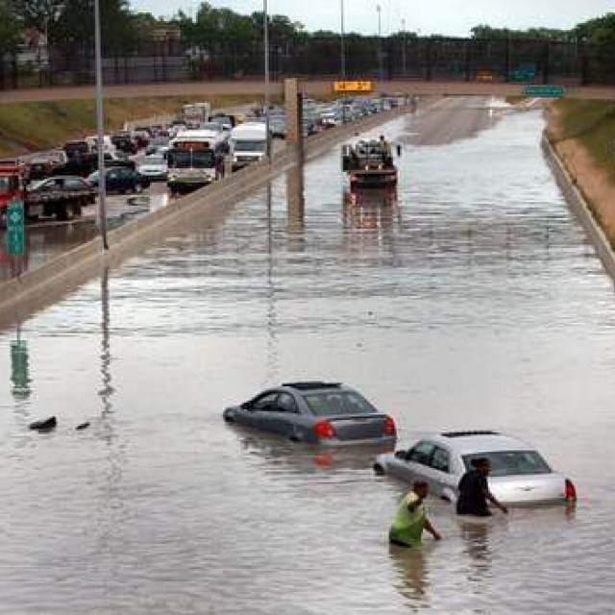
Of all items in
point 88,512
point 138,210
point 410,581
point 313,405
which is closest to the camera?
point 410,581

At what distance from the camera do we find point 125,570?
22.8m

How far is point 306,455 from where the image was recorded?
30094 millimetres

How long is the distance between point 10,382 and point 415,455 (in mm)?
13311

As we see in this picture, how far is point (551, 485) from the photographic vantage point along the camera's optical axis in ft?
83.6

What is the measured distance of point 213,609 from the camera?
20.9 m

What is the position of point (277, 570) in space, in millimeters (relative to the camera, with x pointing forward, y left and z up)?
(22656, 368, -3198)

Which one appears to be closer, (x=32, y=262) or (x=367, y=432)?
(x=367, y=432)

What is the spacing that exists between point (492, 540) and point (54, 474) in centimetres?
829

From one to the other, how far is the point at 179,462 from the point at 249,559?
6897 mm

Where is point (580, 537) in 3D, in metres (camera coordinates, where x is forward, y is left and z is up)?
(23.97, -3.52, -2.96)

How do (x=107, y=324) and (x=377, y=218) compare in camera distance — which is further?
(x=377, y=218)

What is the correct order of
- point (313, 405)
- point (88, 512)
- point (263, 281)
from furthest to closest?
point (263, 281)
point (313, 405)
point (88, 512)

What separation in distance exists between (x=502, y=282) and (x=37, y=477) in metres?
29.1

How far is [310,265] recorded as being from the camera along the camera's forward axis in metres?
61.5

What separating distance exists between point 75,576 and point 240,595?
89.6 inches

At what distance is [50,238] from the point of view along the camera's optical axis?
222ft

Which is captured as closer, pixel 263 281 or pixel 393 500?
pixel 393 500

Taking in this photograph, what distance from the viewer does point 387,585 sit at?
21828mm

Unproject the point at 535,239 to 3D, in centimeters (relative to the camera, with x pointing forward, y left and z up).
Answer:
(6950, -852, 253)

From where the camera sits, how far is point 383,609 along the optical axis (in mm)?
20766

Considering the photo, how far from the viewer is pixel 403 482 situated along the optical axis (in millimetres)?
27422

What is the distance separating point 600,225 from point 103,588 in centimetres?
4955
